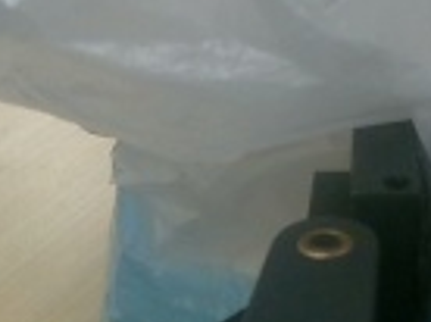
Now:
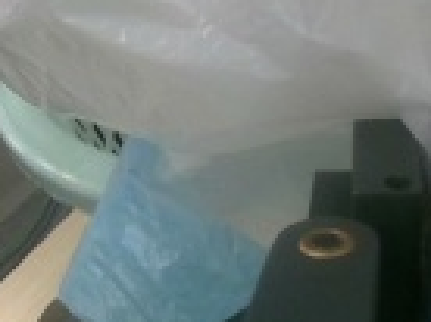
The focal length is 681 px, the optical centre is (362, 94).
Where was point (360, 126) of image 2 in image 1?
moved
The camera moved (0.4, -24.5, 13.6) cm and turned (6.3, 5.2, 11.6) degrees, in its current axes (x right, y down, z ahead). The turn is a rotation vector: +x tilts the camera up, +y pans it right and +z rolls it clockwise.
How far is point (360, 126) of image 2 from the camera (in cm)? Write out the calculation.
Same point in image 1: it moved, so can't triangulate
Depth by eye: about 10.4 cm
